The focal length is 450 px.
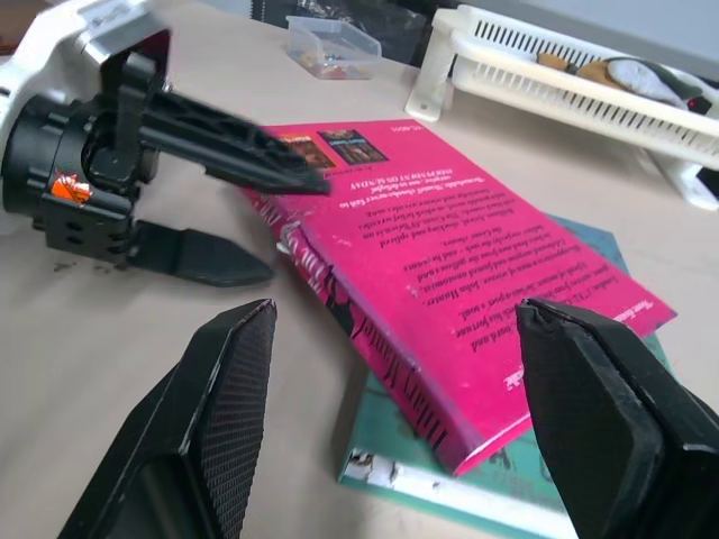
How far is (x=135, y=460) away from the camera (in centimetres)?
5.8

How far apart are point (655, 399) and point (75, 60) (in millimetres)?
225

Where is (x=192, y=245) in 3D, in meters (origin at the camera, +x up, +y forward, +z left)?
(0.014, 0.242, 0.086)

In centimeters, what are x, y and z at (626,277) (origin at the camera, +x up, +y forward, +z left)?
(-0.4, 25.3, -15.9)

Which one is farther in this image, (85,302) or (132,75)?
(85,302)

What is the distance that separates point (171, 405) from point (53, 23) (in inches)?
7.24

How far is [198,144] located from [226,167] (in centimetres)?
1.3

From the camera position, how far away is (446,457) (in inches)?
6.69

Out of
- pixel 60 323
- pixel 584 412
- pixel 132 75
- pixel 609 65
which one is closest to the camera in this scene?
pixel 584 412

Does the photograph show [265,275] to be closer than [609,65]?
Yes

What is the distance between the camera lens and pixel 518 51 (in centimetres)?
64.9

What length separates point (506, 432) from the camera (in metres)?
0.166

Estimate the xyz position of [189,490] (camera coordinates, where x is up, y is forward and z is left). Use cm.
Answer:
(-3.0, 6.0, 2.2)

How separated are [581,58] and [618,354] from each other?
73.0 cm

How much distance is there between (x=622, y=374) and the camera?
0.067m

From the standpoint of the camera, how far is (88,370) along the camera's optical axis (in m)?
0.204

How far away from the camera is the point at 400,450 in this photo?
0.176 meters

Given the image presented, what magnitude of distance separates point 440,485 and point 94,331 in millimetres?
177

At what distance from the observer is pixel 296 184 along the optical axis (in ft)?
0.616

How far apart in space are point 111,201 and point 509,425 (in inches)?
6.98

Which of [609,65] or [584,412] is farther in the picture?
[609,65]

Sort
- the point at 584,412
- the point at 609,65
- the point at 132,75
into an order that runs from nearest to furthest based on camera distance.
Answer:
the point at 584,412 → the point at 132,75 → the point at 609,65

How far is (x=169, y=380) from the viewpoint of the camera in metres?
0.069
